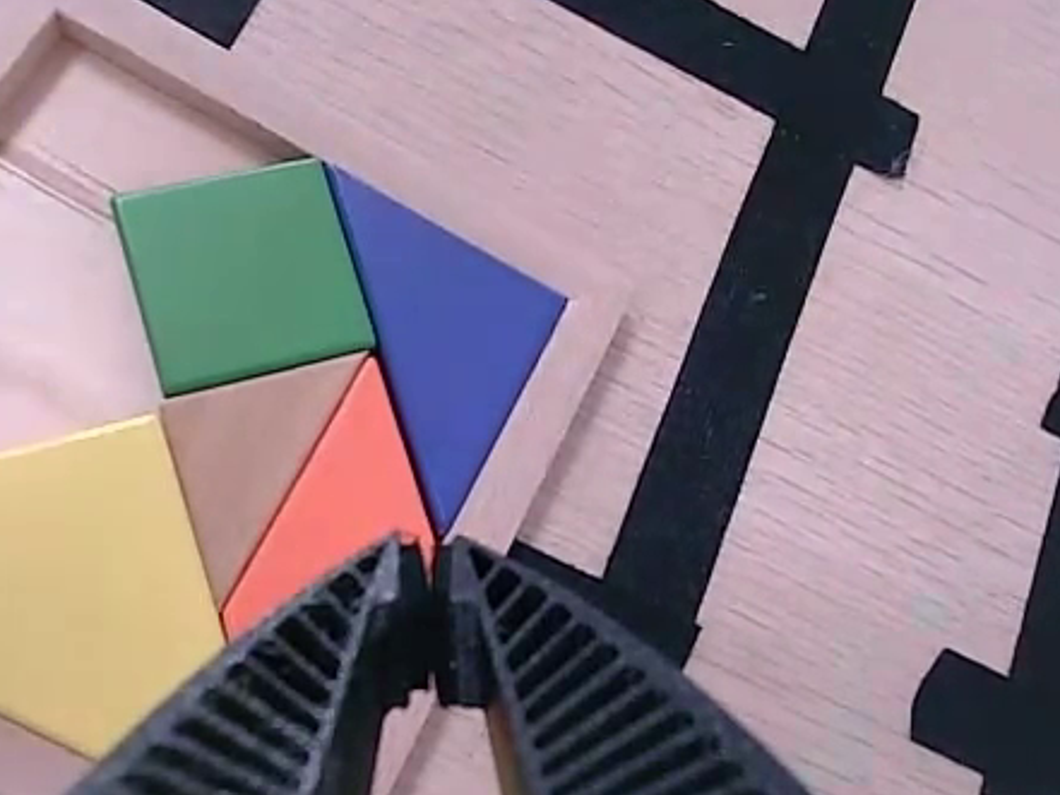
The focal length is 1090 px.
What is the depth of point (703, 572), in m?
0.195
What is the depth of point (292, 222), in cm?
18.6
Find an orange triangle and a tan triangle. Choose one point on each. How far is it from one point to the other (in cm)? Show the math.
Orange triangle: pixel (335, 512), depth ≈ 17.5 cm
Tan triangle: pixel (251, 464), depth ≈ 17.4 cm
Offset in the image plane ≈ 1.5 cm
Depth offset = 17.5 - 17.4 = 0.1 cm
Distance = sqrt(offset in the image plane^2 + depth offset^2) = sqrt(1.5^2 + 0.1^2) = 1.5 cm
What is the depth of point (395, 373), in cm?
18.4
